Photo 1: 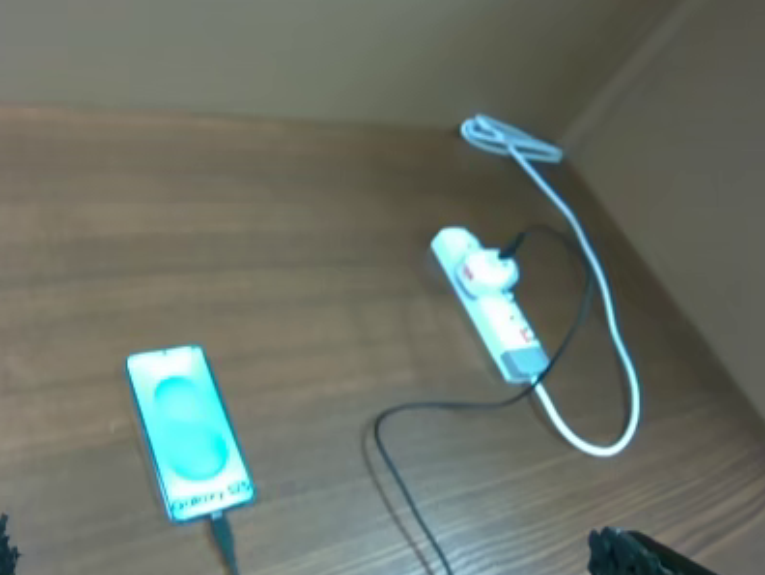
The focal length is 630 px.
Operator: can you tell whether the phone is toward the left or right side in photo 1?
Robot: left
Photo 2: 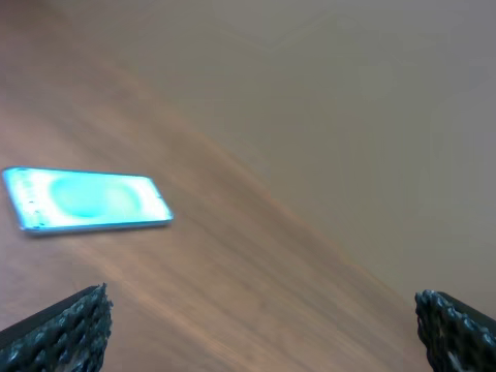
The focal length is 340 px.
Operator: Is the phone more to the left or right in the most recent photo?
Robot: left
